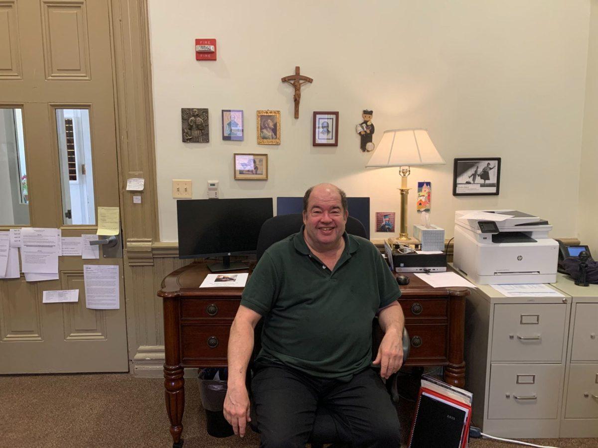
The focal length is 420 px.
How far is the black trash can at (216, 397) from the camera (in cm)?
203.9
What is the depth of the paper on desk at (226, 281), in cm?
202.0
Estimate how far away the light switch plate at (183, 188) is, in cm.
245.7
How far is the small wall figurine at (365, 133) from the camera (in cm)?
246.1
